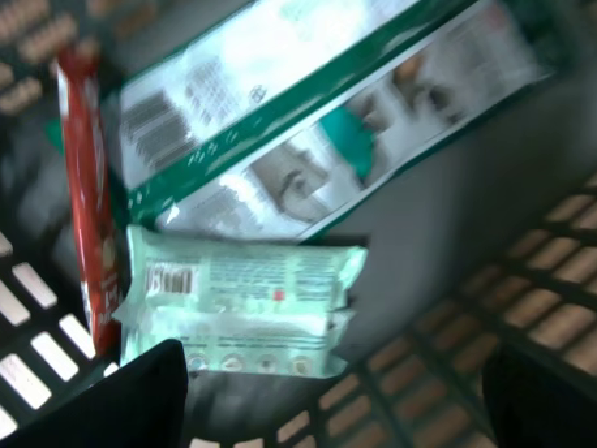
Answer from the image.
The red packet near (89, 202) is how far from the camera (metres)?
0.228 m
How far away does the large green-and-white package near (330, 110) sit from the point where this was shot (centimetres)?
26.0 cm
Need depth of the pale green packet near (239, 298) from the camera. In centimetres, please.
24.6 cm
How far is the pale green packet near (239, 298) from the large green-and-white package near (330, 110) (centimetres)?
12.6 cm
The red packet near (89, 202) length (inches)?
6.7 in
